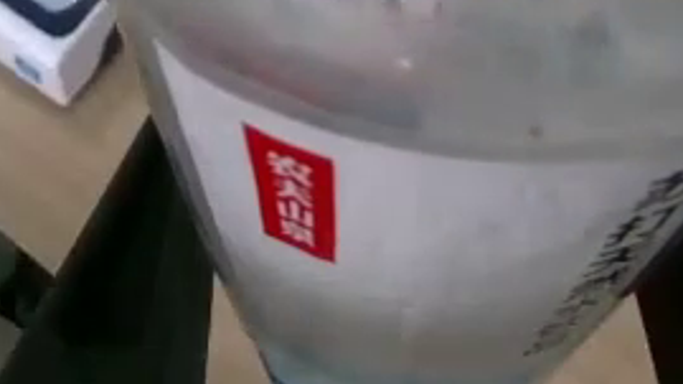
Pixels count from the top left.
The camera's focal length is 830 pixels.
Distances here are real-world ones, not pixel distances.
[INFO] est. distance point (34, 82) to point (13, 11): 5.0 cm
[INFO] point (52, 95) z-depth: 47.6 cm
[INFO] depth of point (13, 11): 44.4 cm
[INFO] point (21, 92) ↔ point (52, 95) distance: 2.7 cm
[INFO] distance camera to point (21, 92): 49.0 cm
